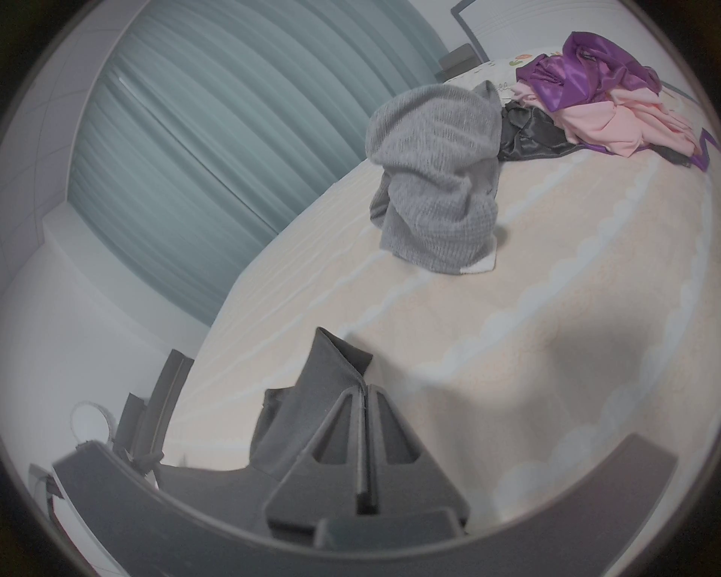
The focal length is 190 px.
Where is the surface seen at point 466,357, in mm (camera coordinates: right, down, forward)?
(63, 41, 103)

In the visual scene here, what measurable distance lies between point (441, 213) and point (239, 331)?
49.8cm

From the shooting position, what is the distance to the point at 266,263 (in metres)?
0.714

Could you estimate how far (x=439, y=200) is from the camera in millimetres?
122

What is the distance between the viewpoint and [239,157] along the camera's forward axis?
100.2 cm

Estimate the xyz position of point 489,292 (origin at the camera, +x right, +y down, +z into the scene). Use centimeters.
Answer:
(8.7, 0.3, 11.6)

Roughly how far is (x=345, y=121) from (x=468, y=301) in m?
1.337

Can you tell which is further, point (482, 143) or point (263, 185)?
point (263, 185)

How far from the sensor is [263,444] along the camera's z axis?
0.425ft

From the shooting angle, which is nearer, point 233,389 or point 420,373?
point 420,373

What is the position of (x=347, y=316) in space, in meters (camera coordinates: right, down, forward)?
(-0.013, 0.028, 0.197)

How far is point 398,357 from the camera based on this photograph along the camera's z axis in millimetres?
132

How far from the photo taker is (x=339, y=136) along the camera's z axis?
1019 mm

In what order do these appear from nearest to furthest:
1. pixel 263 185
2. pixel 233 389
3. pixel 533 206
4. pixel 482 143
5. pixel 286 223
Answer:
pixel 533 206
pixel 482 143
pixel 233 389
pixel 263 185
pixel 286 223

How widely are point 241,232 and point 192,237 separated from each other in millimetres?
486

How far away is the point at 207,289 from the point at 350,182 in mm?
1866

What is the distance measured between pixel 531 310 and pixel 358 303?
0.148 meters

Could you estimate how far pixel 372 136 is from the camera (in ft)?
0.602

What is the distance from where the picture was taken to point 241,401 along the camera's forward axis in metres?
0.229

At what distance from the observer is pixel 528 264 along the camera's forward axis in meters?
0.108

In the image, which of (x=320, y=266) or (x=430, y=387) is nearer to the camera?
(x=430, y=387)

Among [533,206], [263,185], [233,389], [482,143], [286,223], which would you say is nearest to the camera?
[533,206]
